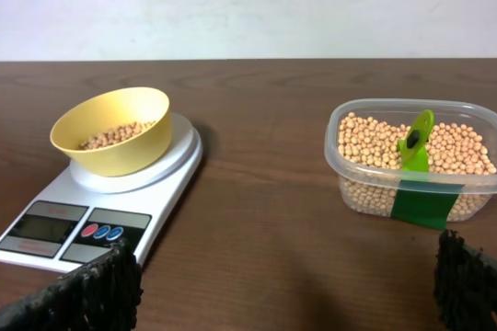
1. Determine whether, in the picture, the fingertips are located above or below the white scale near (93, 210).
below
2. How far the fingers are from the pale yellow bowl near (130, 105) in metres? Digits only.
0.333
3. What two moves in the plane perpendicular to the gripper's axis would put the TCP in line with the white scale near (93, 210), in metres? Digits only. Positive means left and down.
(+0.187, +0.092)
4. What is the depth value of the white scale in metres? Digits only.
0.292
